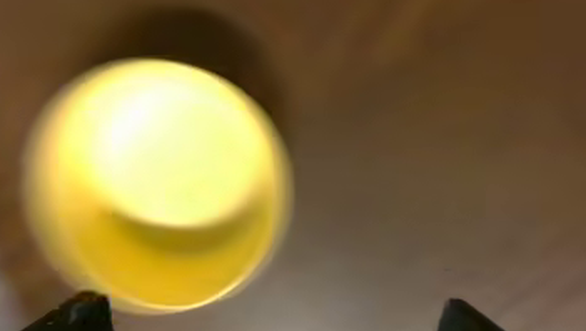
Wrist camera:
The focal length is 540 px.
Find the depth of the yellow bowl located at <161, 183>.
Answer:
Looks like 287 mm.
Range to pixel <222, 316>?
Answer:
Roughly 297 mm from the viewpoint.
If you stretched a string from pixel <214, 166> straight to the yellow bowl located at <161, 183>, how long would it be?
Answer:
Close to 31 mm.
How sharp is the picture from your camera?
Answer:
Quite blurry
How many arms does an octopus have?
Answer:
An octopus has eight arms.
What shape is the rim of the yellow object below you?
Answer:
Its rim is round, like a circle.
Please report the distance between the lens and pixel <505, 243>.
Answer:
I'd say 282 mm.
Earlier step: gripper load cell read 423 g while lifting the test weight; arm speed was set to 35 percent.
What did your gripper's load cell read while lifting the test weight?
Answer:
423 g
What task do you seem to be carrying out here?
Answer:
I seem to be moving my open gripper near a yellow cup or bowl, perhaps to pick it up or place something in it.
